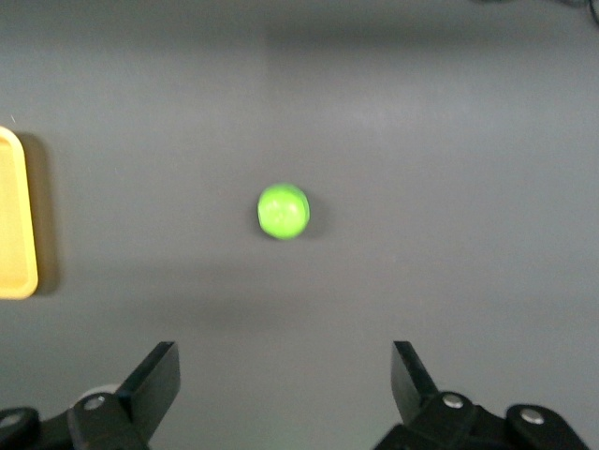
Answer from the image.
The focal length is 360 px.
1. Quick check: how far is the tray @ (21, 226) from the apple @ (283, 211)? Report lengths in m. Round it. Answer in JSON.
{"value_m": 0.44}
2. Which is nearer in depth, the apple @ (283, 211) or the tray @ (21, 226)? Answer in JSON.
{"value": "apple"}
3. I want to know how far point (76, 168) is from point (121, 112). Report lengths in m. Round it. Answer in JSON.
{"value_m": 0.11}
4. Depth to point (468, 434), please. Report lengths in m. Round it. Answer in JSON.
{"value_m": 0.09}
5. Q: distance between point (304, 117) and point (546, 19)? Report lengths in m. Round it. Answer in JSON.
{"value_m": 0.36}
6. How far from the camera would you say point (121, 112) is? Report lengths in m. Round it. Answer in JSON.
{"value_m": 0.54}
